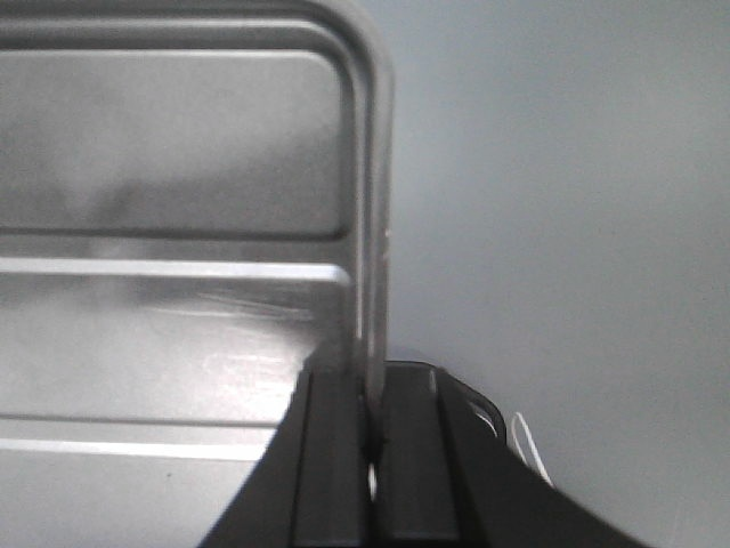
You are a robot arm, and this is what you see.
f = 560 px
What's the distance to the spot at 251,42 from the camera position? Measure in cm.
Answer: 11.1 cm
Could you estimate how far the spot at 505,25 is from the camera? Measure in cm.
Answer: 91.0 cm
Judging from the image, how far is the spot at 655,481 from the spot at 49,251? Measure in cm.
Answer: 112.2 cm
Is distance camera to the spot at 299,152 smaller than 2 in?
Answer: no
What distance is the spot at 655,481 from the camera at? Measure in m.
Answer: 0.999 m
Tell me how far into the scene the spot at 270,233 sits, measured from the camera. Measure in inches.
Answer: 4.7 in
